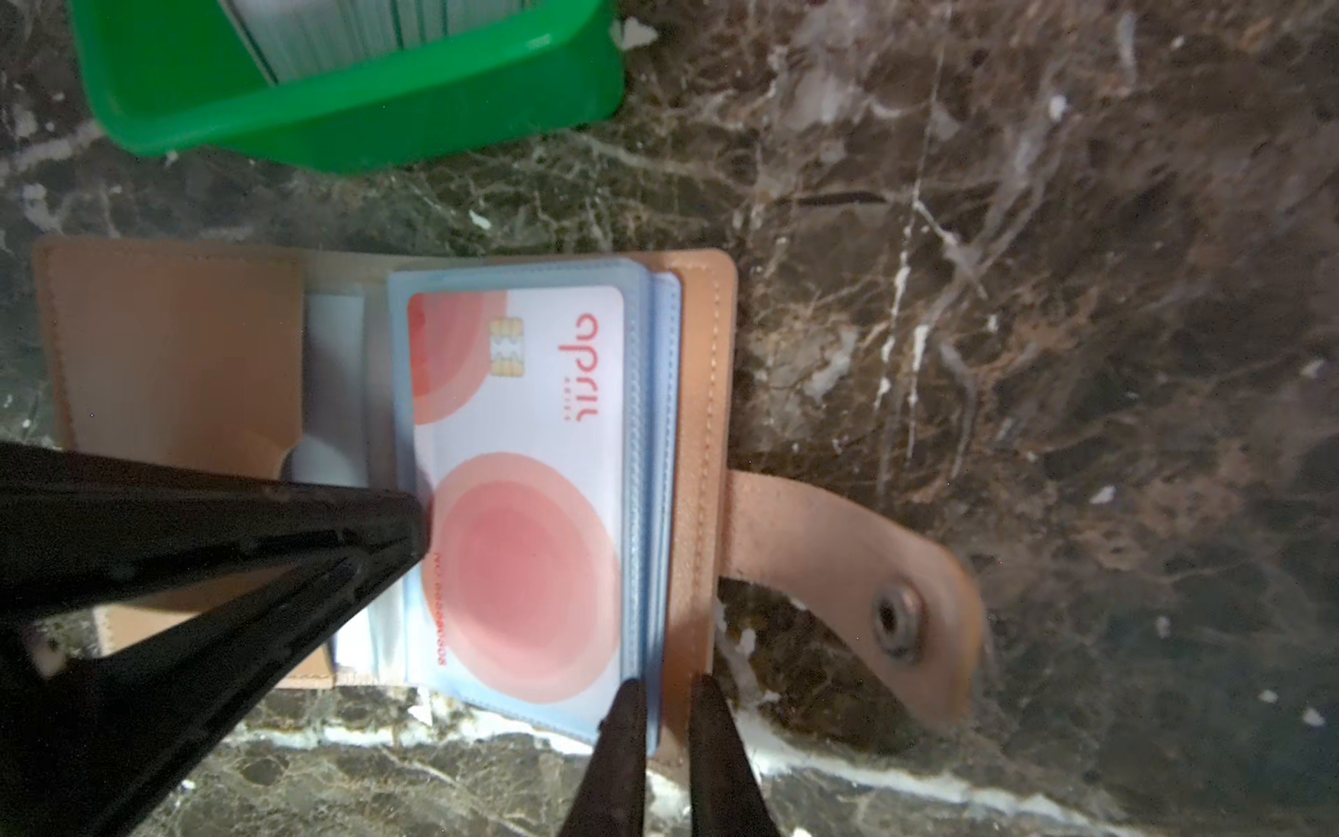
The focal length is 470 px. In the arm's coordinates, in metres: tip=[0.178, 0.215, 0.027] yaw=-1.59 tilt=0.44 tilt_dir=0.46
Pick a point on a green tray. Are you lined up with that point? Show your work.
Green tray: at (363, 109)
Going straight down, the gripper lands at: (666, 697)
Gap right in the image ≈ -0.047 m
Gap up in the image ≈ 0.100 m
Image right, in the arm's axes = (cos(yaw), sin(yaw)) = (cos(-1.59), sin(-1.59)) = (-0.019, -1.000)
Image up, in the arm's axes = (-sin(yaw), cos(yaw)) = (1.000, -0.019)
Move = gap right * image right + gap up * image up = -0.047 * (-0.019, -1.000) + 0.100 * (1.000, -0.019) = (0.101, 0.045) m
New position = tip + move = (0.178, 0.215) + (0.101, 0.045) = (0.279, 0.260) m
Distance to move = sqrt(0.101^2 + 0.045^2) = 0.111 m
Lined up (within 0.02 m)? 0.111 >= 0.02, so no
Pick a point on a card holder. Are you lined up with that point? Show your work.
Card holder: at (706, 377)
Going straight down, the gripper lands at: (666, 697)
Gap right in the image ≈ 0.007 m
Gap up in the image ≈ 0.060 m
Image right, in the arm's axes = (cos(yaw), sin(yaw)) = (cos(-1.59), sin(-1.59)) = (-0.019, -1.000)
Image up, in the arm's axes = (-sin(yaw), cos(yaw)) = (1.000, -0.019)
Move = gap right * image right + gap up * image up = 0.007 * (-0.019, -1.000) + 0.060 * (1.000, -0.019) = (0.060, -0.008) m
New position = tip + move = (0.178, 0.215) + (0.060, -0.008) = (0.238, 0.207) m
Distance to move = sqrt(0.060^2 + (-0.008)^2) = 0.061 m
Lined up (within 0.02 m)? 0.061 >= 0.02, so no
